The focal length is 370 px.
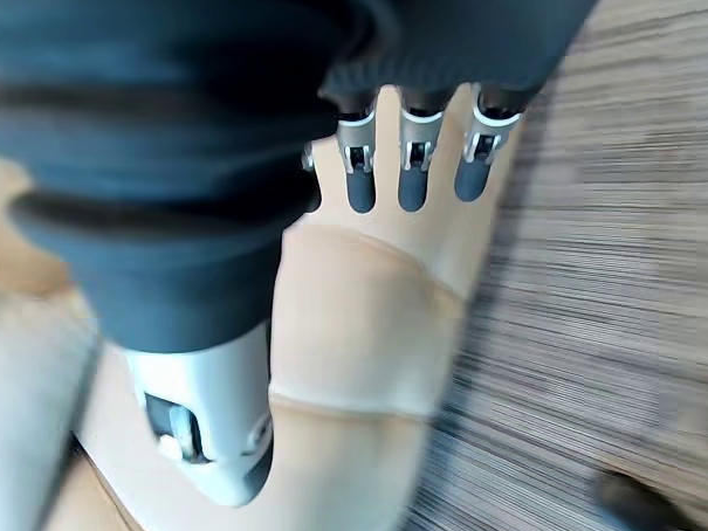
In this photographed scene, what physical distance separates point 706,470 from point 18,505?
2.916ft

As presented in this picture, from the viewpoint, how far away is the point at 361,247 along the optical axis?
39.2 cm

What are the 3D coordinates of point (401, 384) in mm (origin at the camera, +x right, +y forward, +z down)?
(58, 440, 142)

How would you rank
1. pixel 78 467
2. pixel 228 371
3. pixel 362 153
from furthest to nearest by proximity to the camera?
pixel 78 467 > pixel 362 153 > pixel 228 371

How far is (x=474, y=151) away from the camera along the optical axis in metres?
0.16

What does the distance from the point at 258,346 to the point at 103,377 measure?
0.62 meters

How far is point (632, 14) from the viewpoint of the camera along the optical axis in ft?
2.29

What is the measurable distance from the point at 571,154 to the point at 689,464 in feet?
1.62

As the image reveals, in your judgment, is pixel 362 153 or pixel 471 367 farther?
pixel 471 367

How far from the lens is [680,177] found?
581 mm

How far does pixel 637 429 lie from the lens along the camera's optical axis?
0.51m

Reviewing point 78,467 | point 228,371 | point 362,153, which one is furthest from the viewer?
point 78,467

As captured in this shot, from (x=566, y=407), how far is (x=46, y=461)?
0.75 meters

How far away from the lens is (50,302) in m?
0.54

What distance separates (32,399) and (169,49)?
63.6cm

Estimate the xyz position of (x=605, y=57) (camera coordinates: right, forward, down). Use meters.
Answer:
(0.456, 0.701, -0.376)

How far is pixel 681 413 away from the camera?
0.49 metres

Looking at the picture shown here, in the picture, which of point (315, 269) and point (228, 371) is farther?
point (315, 269)

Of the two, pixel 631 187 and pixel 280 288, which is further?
pixel 631 187

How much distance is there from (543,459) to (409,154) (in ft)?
1.88

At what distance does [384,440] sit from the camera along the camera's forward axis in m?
0.42

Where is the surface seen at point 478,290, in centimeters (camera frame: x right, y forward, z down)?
(22.8, 68.8, 4.7)

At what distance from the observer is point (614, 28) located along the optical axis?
0.71 m
